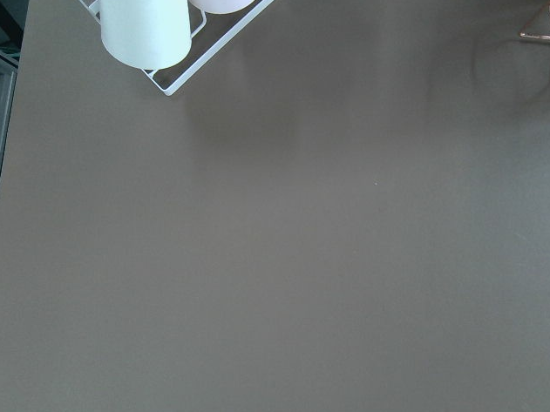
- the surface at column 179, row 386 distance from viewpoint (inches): 16
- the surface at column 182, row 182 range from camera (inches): 17
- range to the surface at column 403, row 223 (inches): 16
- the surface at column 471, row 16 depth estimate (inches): 17
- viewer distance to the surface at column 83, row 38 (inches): 17
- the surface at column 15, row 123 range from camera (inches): 17
